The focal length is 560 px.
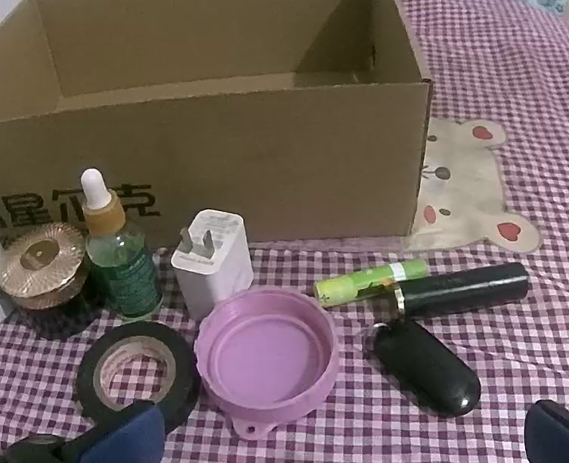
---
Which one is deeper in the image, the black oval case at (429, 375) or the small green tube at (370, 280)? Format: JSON {"result": "small green tube"}
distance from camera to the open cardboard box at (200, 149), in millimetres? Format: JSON {"result_mm": 293}
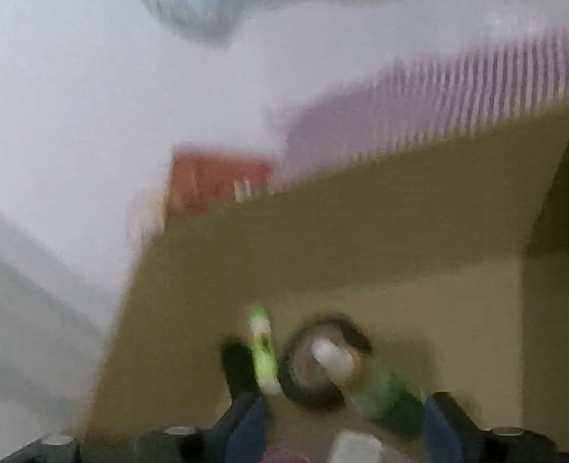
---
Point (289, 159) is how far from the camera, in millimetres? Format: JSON {"result_mm": 554}
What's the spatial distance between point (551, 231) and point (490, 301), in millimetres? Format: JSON {"result_mm": 57}
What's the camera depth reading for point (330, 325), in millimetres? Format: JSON {"result_mm": 369}
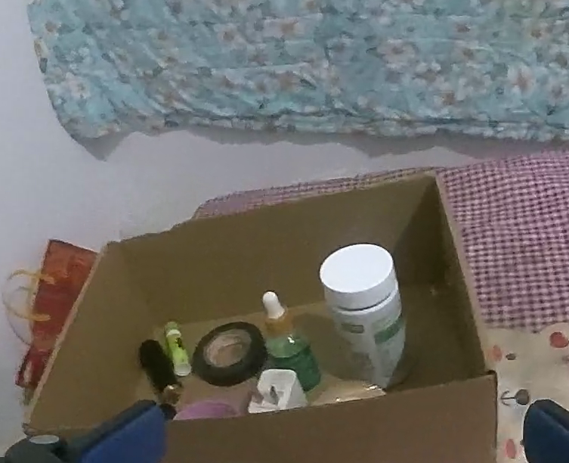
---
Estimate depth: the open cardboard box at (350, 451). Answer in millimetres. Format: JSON {"result_mm": 313}
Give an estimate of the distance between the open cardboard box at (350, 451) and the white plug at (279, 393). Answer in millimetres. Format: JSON {"result_mm": 83}
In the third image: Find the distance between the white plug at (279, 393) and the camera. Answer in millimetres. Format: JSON {"result_mm": 383}
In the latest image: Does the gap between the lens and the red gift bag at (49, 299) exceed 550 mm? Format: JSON {"result": true}
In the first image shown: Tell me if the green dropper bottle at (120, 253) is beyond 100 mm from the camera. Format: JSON {"result": true}
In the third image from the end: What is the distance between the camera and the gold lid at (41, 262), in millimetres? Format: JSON {"result_mm": 290}
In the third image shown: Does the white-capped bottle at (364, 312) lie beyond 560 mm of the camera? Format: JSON {"result": false}
